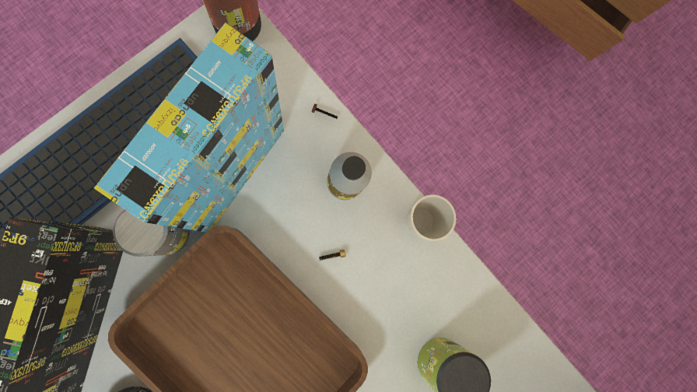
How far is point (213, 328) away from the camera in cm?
67.7

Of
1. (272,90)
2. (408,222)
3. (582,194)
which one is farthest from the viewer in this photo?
(582,194)

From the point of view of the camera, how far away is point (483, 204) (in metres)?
1.392

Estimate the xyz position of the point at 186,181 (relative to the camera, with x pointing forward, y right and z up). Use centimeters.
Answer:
(44.3, -15.7, 1.4)

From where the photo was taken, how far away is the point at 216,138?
44.5 centimetres

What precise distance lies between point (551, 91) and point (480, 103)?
9.54 inches

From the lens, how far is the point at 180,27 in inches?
28.58

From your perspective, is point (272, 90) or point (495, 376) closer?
point (272, 90)

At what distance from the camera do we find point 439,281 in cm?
72.2

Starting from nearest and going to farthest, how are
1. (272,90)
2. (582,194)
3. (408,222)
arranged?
1. (272,90)
2. (408,222)
3. (582,194)

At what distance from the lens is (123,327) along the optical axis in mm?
646

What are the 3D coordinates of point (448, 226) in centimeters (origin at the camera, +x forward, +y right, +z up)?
(66.8, 14.6, -4.5)

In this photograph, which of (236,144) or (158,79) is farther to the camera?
(158,79)

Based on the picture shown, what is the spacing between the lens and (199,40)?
727 millimetres

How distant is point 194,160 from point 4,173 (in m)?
0.426

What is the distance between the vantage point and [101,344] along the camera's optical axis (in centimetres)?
66.2

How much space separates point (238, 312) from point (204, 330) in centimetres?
5.6

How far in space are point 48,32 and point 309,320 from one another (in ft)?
3.995

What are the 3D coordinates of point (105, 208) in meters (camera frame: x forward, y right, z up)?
(0.684, -0.364, -0.019)

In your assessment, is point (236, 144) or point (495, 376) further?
point (495, 376)

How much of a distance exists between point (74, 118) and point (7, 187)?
134 mm

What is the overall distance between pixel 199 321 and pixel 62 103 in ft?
3.189

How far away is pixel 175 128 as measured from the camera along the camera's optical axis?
419 millimetres
